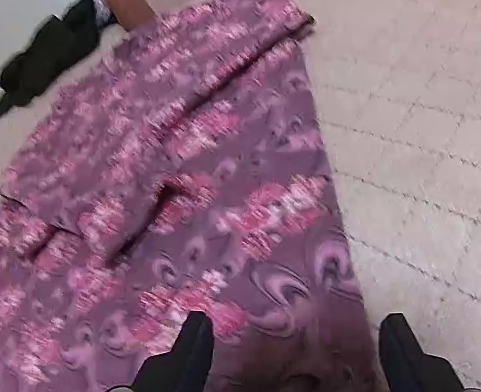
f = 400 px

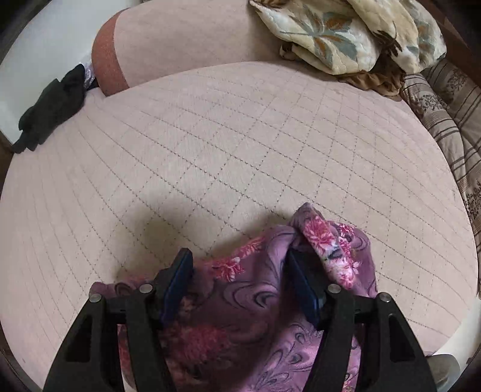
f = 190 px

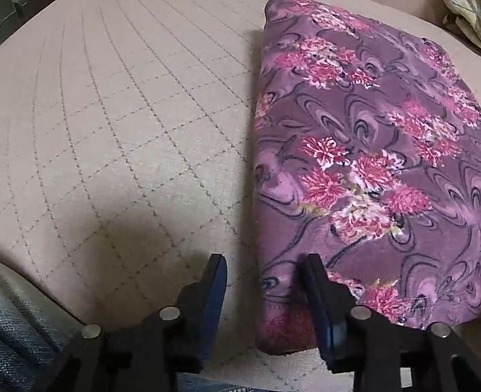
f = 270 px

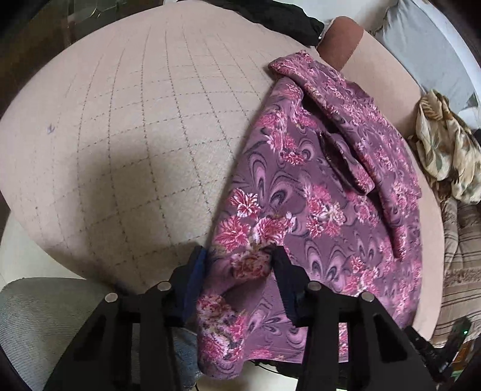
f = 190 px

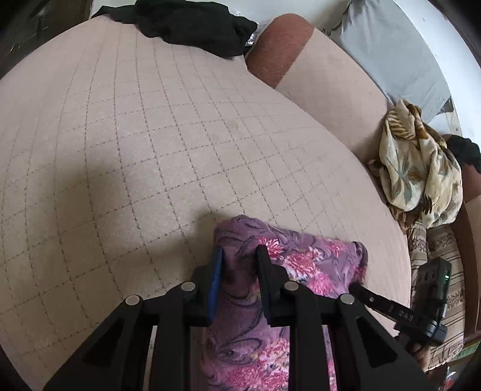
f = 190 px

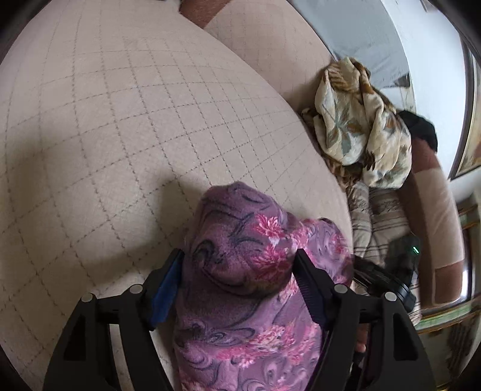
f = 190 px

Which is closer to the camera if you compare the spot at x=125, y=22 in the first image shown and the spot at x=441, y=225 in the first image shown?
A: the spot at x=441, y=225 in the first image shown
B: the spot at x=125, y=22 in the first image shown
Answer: A
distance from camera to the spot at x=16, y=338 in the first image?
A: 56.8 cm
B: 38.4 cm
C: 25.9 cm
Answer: C
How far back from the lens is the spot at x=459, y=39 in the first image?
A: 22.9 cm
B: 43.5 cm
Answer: A
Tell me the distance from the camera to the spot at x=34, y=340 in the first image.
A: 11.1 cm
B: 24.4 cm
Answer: B
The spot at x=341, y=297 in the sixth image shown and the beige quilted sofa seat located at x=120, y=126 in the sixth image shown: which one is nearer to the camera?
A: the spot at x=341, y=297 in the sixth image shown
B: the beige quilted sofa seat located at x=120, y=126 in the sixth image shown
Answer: A
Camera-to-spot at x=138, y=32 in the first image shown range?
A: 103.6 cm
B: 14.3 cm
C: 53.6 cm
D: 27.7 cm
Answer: C
